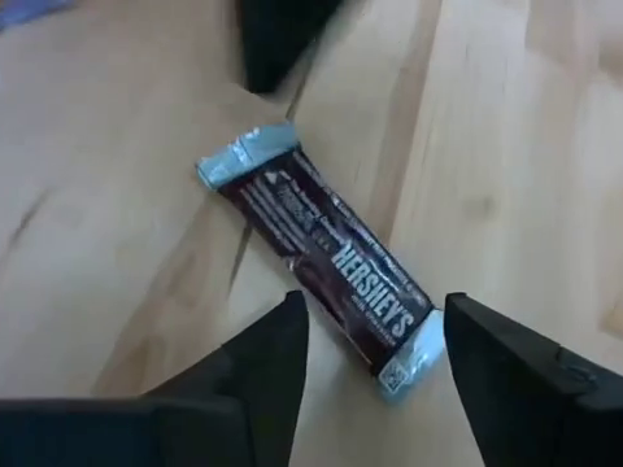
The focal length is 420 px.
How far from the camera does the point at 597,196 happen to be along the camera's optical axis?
0.169 metres

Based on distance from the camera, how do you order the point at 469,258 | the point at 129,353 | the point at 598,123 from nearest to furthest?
1. the point at 129,353
2. the point at 469,258
3. the point at 598,123

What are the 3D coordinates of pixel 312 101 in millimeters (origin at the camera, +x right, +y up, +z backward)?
(0, 46, -149)

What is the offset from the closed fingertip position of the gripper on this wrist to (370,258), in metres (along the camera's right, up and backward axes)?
(0.000, 0.012, -0.018)

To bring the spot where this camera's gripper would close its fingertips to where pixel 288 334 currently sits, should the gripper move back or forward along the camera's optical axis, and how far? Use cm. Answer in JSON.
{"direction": "back", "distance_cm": 2.6}

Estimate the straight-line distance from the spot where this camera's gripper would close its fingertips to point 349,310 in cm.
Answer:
1.5

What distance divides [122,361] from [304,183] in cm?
6.9

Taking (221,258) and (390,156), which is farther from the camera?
(390,156)

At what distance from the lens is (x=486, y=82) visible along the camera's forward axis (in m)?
0.174

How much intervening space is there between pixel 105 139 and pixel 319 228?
2.67 inches

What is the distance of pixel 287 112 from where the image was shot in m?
0.145

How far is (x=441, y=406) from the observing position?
0.125 meters

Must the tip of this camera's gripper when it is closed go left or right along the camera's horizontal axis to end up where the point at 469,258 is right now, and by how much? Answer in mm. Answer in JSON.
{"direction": "right", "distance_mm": 38}

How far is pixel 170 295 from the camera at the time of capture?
11.7 cm

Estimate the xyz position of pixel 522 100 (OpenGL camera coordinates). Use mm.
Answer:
(91, 58, -176)

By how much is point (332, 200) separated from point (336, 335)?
0.041m

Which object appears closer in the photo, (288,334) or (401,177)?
(288,334)

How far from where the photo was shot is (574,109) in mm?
183

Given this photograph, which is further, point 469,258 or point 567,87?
point 567,87

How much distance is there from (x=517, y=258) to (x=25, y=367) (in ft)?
0.501

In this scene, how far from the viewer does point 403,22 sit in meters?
0.173

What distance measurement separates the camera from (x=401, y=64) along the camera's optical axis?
0.542 ft

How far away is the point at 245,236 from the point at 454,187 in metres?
0.079

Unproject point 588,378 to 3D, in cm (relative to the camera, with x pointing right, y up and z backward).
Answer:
(4.2, -2.2, -6.0)

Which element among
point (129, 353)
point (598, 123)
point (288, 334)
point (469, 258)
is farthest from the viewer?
point (598, 123)

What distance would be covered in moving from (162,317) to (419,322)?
73 mm

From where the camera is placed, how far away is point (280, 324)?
0.086 m
